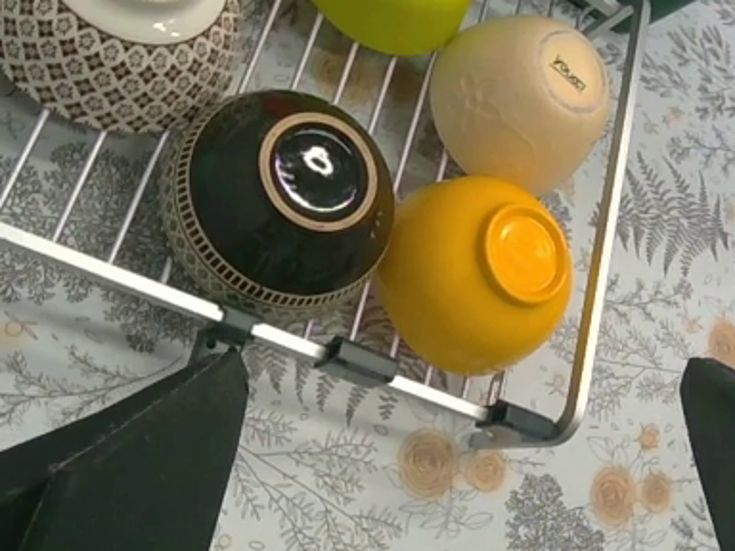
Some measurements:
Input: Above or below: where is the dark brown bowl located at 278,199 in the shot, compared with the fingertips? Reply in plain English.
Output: In the shot, the dark brown bowl located at 278,199 is above the fingertips.
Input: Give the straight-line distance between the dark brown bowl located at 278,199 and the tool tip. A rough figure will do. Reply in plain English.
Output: Straight-line range from the fingertips to the dark brown bowl located at 278,199: 18 cm.
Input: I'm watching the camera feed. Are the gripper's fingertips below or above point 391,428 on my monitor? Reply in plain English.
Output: In the frame, the gripper's fingertips are above point 391,428.
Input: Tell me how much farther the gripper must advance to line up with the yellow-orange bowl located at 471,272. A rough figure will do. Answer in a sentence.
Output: Measured along the approach axis, the fingertips are short of the yellow-orange bowl located at 471,272 by 16 cm.
